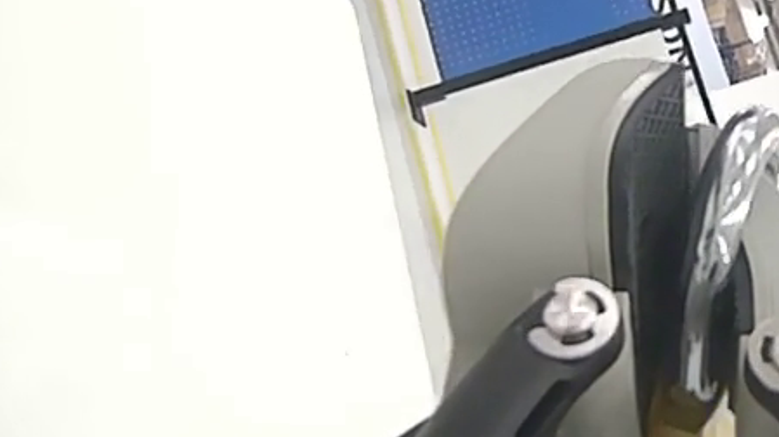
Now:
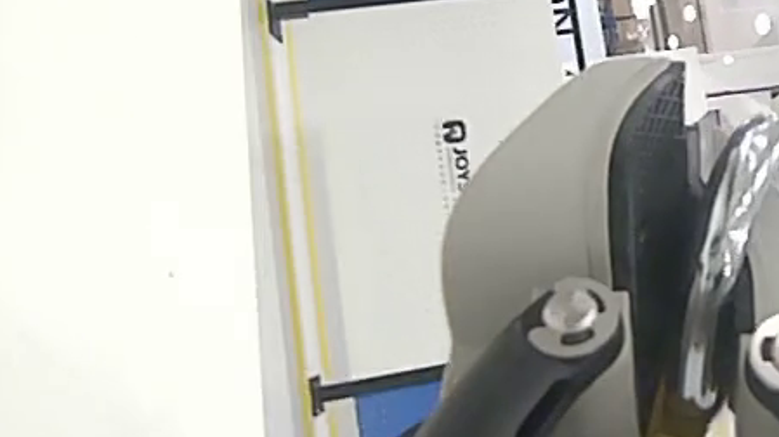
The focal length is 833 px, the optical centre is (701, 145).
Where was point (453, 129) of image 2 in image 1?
hidden
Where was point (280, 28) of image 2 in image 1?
[422, 113]
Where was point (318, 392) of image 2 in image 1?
out of view
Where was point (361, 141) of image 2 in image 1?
hidden
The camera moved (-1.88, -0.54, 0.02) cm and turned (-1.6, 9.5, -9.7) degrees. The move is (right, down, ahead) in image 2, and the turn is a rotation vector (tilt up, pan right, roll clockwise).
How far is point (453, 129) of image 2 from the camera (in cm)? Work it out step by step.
Same point in image 1: hidden, so can't triangulate
Depth ≈ 317.4 cm
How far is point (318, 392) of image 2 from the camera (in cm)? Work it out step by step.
Same point in image 1: out of view, so can't triangulate
Depth ≈ 292.3 cm
